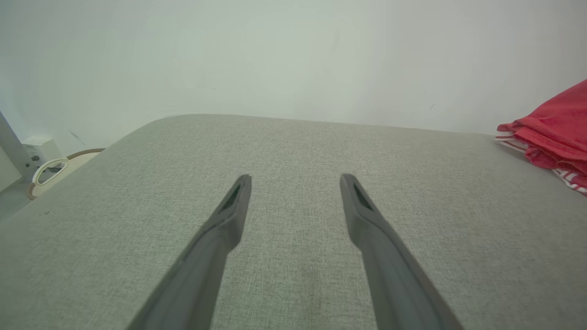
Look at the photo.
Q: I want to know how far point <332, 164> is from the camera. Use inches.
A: Point <332, 164> sits about 10.7 in away.
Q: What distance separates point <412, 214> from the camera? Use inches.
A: Maybe 8.2 in.
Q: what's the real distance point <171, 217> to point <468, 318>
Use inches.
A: Straight line: 9.5 in.
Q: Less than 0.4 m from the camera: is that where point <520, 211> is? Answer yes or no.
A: Yes.
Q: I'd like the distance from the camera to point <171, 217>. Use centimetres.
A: Around 20.4 cm.
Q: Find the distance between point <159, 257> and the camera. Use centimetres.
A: The depth is 17.2 cm.
